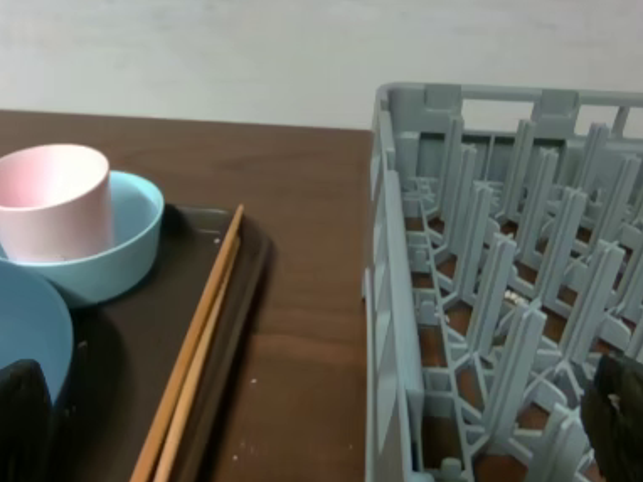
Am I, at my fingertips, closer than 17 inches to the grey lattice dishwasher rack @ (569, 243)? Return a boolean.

true

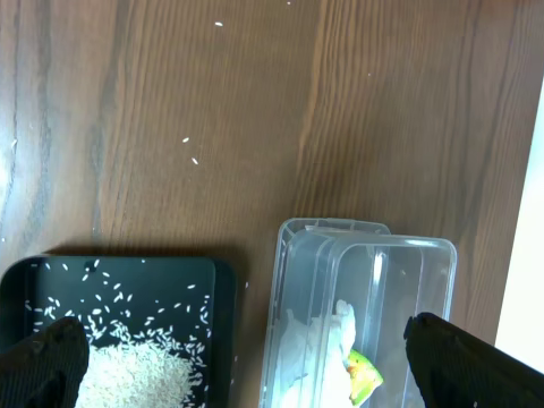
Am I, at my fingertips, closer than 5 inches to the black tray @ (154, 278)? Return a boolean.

false

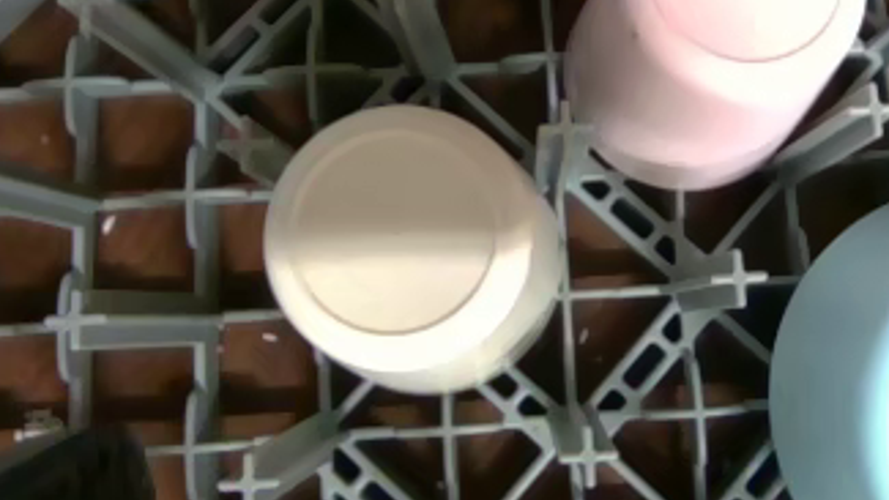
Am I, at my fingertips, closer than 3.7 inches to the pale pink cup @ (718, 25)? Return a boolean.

false

